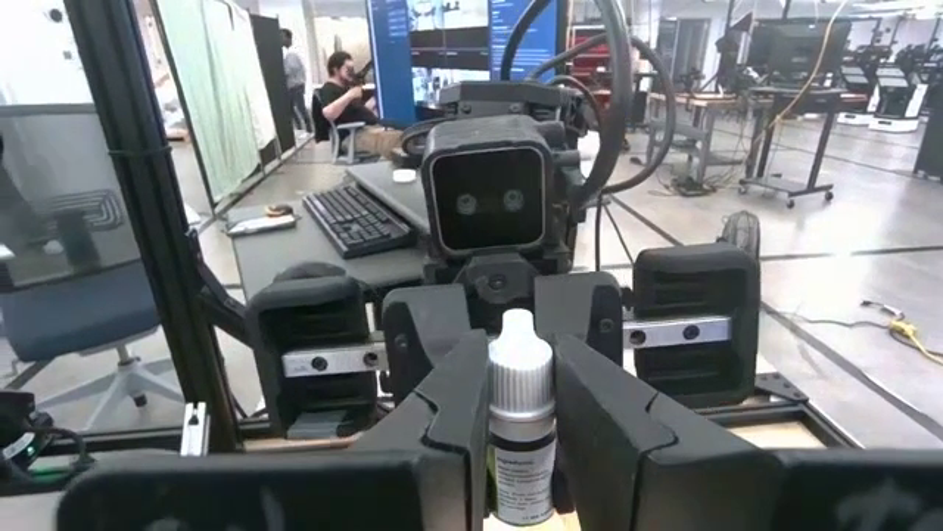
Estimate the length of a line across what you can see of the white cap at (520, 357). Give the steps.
True span ≈ 2.3 cm
Endpoints: (519, 310), (523, 420)
Span in pixels = sqrt((523 - 519)^2 + (420 - 310)^2) = 110 px
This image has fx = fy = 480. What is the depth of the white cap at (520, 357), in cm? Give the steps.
Depth = focal length * true span / span in pixels = 480 * 2.3 / 110 = 10.0 cm
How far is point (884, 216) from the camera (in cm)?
388.6
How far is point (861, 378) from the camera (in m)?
2.116
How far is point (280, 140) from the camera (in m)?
5.107
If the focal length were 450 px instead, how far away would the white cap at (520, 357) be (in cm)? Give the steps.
Depth = focal length * true span / span in pixels = 450 * 2.3 / 110 = 9.4 cm
